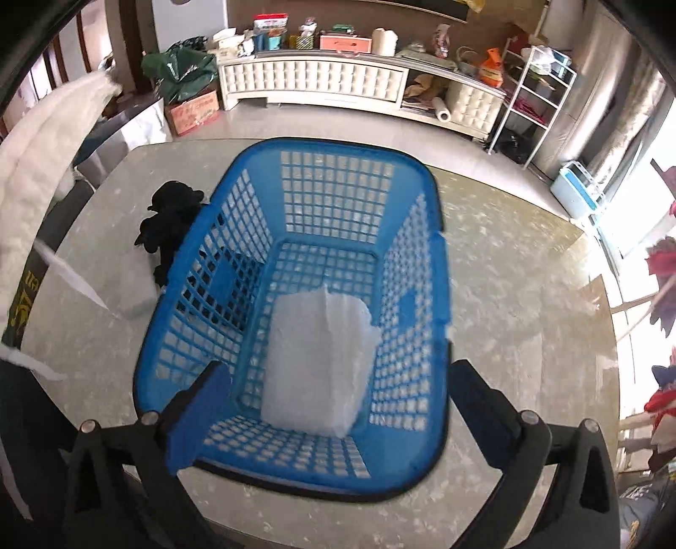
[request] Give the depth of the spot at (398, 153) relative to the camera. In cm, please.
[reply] 20.8 cm
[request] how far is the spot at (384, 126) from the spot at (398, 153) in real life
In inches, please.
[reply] 51.8 in
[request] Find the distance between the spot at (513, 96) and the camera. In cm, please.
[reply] 88.0 cm
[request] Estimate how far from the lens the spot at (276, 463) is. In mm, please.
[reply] 107 mm
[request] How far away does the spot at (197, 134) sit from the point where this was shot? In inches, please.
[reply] 45.7 in
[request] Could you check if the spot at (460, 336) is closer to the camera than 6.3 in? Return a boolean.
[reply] false
